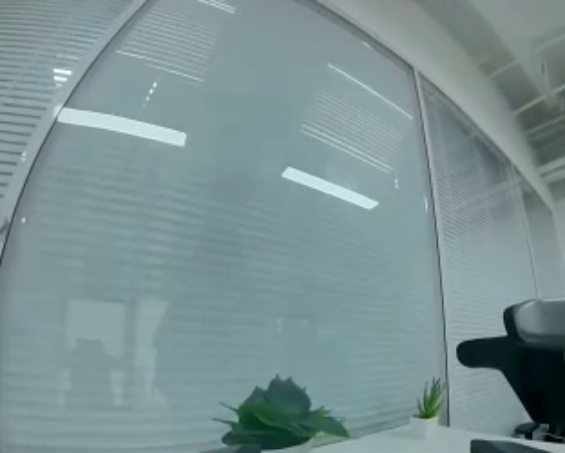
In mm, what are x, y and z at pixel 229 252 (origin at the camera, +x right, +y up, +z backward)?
(-105, -49, -562)

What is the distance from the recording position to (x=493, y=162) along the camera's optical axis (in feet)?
4.59

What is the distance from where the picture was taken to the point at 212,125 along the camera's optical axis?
0.66 metres

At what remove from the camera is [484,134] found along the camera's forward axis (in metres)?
1.46

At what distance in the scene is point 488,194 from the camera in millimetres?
1181

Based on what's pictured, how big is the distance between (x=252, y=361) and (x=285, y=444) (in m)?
0.27

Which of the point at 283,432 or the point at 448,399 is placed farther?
the point at 448,399

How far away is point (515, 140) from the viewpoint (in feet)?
6.06

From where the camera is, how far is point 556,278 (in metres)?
1.45

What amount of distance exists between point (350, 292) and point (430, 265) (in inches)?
13.29

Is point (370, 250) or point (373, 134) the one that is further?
point (373, 134)

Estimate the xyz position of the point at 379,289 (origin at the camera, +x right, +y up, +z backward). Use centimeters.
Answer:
(24.4, -15.4, -66.1)

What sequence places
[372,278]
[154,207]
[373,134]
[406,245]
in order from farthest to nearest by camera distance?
1. [373,134]
2. [406,245]
3. [372,278]
4. [154,207]

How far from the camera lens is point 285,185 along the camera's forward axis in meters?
0.67

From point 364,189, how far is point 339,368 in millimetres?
495

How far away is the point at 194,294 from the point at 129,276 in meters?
0.12

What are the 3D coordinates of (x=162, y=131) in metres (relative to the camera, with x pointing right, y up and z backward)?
(-0.255, 0.204, -0.609)

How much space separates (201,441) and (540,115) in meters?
3.58

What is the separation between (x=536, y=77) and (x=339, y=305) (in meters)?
2.77

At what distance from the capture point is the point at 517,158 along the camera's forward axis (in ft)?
5.57

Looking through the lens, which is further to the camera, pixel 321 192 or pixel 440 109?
pixel 440 109

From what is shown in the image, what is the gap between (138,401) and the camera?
0.40 m

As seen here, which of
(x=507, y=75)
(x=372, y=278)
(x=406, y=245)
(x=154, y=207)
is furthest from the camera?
(x=507, y=75)
